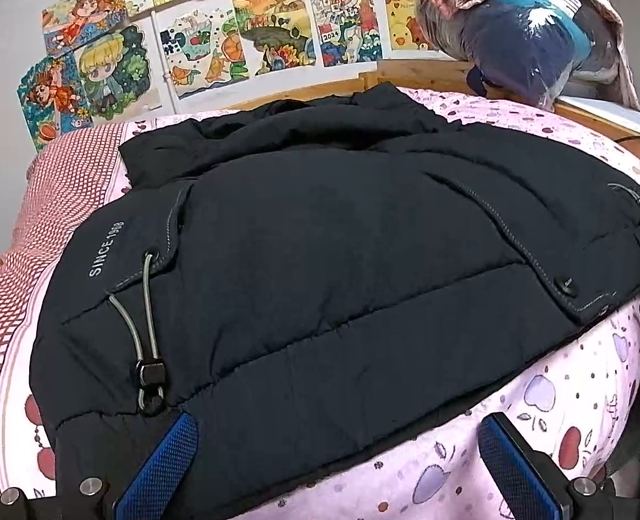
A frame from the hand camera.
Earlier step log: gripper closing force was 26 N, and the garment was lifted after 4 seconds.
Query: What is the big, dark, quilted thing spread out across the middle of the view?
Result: A black padded jacket
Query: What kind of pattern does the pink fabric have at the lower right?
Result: It is printed with fruit shapes and small scattered dots.
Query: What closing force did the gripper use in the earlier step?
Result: 26 N
Query: How far is the drawcord toggle at (152, 375) from where the picture was taken? Roughly is fine.
Result: Approx. 108 millimetres.
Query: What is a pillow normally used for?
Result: It is used to support the head while resting or sleeping.
Query: Checking: how far is the spot at pixel (340, 350) from my camera right now? Roughly is fine.
Result: Approx. 117 millimetres.
